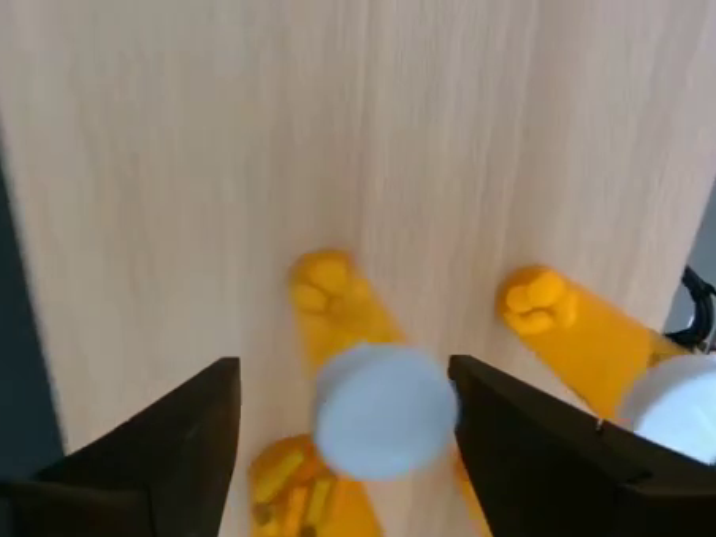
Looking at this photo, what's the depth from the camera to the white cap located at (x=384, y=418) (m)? 0.088
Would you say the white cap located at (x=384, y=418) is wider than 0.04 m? No
